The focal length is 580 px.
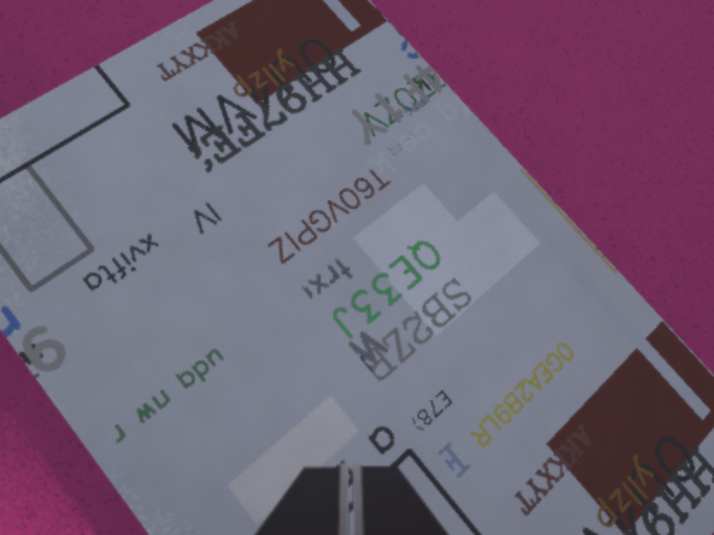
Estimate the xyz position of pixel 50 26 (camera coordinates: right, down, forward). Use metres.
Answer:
(-0.104, -0.082, 0.192)

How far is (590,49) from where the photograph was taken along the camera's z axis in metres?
0.225

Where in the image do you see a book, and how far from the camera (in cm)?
(330,297), 16.3 cm

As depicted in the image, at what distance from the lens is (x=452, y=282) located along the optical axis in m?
0.169

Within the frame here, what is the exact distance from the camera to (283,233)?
0.542 feet

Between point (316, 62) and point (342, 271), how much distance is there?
0.226 feet

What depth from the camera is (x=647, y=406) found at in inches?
6.66

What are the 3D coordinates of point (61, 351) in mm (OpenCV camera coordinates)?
(-76, 21, 148)

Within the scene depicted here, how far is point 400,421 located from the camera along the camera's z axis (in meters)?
0.157

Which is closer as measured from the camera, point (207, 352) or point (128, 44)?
point (207, 352)

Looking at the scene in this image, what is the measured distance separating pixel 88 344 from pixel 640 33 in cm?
23.2

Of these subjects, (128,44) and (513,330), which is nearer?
(513,330)

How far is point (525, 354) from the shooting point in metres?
0.167

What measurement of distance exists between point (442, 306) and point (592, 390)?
50 millimetres

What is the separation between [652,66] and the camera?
0.228 meters

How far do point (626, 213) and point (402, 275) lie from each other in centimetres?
9.6

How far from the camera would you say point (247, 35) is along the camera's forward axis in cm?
18.0
